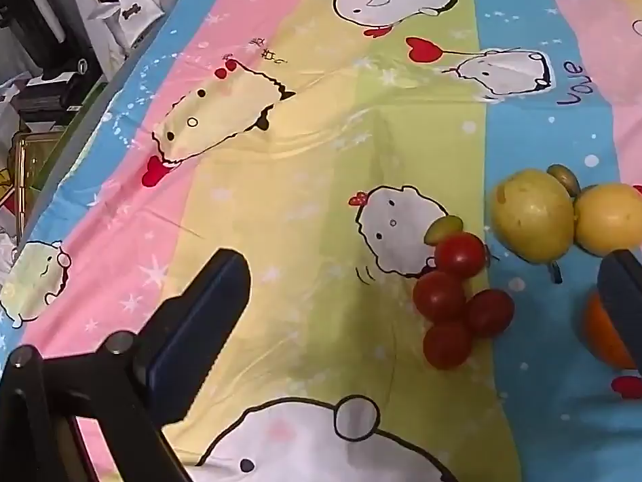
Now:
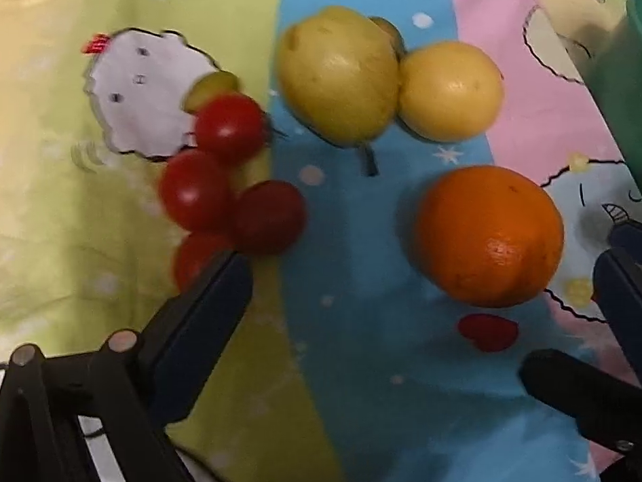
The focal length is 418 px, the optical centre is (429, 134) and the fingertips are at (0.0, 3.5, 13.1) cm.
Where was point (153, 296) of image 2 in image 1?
[406, 361]
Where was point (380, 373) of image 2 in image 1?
[555, 413]
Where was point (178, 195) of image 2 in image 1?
[429, 299]
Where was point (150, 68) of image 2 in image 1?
[398, 214]
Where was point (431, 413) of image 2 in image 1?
[588, 440]
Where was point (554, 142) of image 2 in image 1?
out of view
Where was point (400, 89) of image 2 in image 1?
[575, 222]
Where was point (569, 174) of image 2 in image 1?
out of view
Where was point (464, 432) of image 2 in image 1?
[607, 451]
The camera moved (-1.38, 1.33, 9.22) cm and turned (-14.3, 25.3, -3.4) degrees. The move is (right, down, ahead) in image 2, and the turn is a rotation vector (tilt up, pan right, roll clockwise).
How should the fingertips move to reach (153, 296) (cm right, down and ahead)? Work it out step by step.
Same point in image 1: (406, 361)
Lens distortion: too large to triangulate
Depth ≈ 12.0 cm
Right of the camera ≈ -10.2 cm
Down from the camera ≈ 5.9 cm
From the fingertips = (right, down, depth) - fingertips = (-10.2, 5.9, 12.0) - (0.0, 3.5, 13.1) = (-10.2, 2.4, -1.1) cm
If I closed now, would that point be between the fingertips? no
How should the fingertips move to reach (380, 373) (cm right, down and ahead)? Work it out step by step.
Same point in image 1: (555, 413)
Lens distortion: too large to triangulate
Depth ≈ 14.4 cm
Right of the camera ≈ -1.9 cm
Down from the camera ≈ 9.4 cm
From the fingertips = (right, down, depth) - fingertips = (-1.9, 9.4, 14.4) - (0.0, 3.5, 13.1) = (-1.9, 5.9, 1.3) cm
If I closed now, would that point be between the fingertips? no
